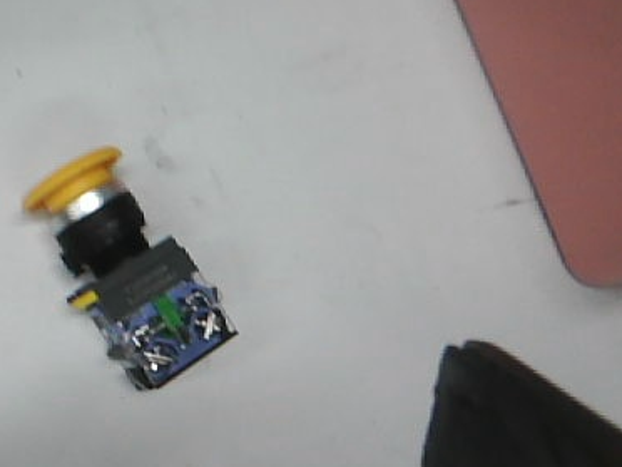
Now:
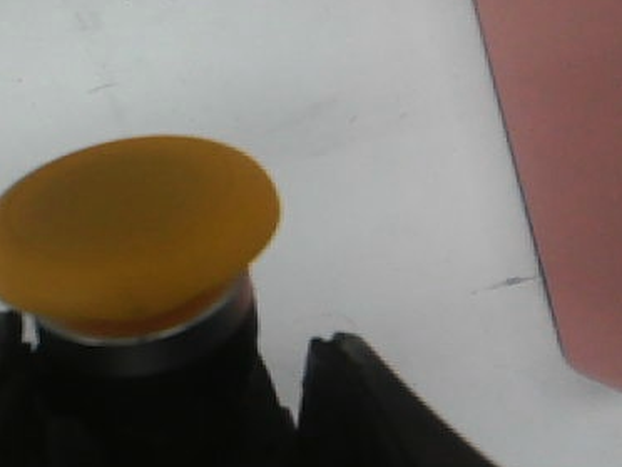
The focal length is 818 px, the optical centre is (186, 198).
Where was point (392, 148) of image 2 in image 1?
[394, 89]
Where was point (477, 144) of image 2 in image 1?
[464, 90]
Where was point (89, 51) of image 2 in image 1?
[136, 1]
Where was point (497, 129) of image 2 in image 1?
[479, 79]
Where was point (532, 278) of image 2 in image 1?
[529, 201]
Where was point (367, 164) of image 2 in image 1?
[375, 101]
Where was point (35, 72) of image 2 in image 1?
[91, 15]
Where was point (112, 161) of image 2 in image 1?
moved
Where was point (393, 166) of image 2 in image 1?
[397, 104]
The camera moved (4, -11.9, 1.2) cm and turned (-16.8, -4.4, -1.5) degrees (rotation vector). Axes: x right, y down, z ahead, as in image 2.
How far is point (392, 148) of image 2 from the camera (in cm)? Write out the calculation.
Match in image 1: (394, 89)
Lens distortion: small
Without the rotation = (394, 89) rotated by (16.8, 4.4, 1.5) degrees = (491, -172)
Shift in y = -172 − 148 = -320 px
Pixels from centre = -172 − 198 = -370 px
Depth = (focal length × move down − pixels from centre × move ahead) / shift = (818 × (-11.9) − (-370) × 1.2) / (-320) = (-9734.2 − (-444)) / (-320) = -9290.2 / (-320) = 29.0 cm
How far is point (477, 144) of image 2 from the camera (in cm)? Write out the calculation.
Match in image 1: (464, 90)
Lens distortion: small
Without the rotation = (464, 90) rotated by (16.8, 4.4, 1.5) degrees = (571, -170)
Shift in y = -170 − 144 = -314 px
Pixels from centre = -170 − 198 = -368 px
Depth = (focal length × move down − pixels from centre × move ahead) / shift = (818 × (-11.9) − (-368) × 1.2) / (-314) = (-9734.2 − (-441.6)) / (-314) = -9292.6 / (-314) = 29.6 cm
